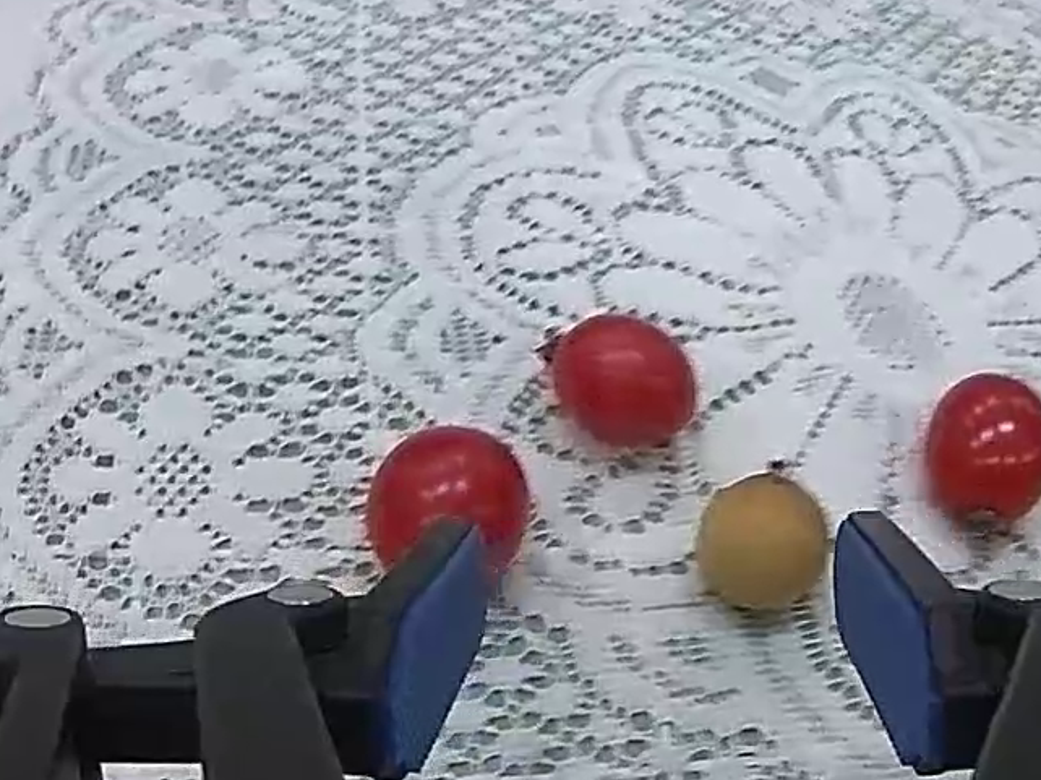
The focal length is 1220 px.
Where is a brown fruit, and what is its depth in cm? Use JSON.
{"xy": [761, 544], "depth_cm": 22.3}
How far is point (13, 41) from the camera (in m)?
0.332
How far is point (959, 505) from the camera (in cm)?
25.3
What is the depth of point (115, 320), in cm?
25.5
